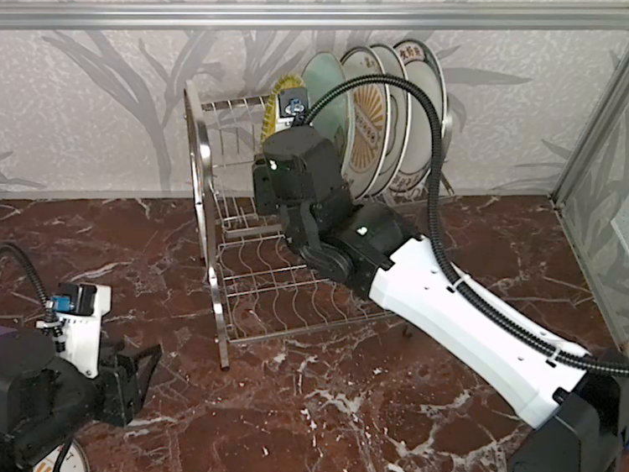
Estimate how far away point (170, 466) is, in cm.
89.4
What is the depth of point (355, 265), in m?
0.57
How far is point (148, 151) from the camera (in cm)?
120.9
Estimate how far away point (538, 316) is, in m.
1.07
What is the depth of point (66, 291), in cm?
59.7
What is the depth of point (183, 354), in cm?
101.0
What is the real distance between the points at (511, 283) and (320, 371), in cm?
39.6
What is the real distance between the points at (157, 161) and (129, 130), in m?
0.09
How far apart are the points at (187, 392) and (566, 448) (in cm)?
60.3
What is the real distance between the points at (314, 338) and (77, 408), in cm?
53.1
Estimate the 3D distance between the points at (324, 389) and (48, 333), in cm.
51.9
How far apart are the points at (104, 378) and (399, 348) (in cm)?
58.5
